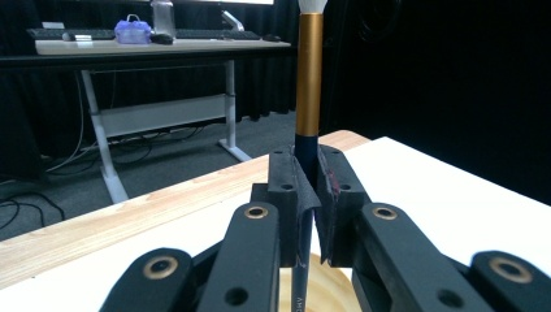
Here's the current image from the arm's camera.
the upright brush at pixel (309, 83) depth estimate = 3.8 inches.
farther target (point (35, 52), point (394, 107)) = Point (394, 107).
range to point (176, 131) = 81.2 inches.
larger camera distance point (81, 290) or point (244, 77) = Point (244, 77).
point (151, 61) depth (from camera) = 36.2 inches.
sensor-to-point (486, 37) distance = 36.0 inches.
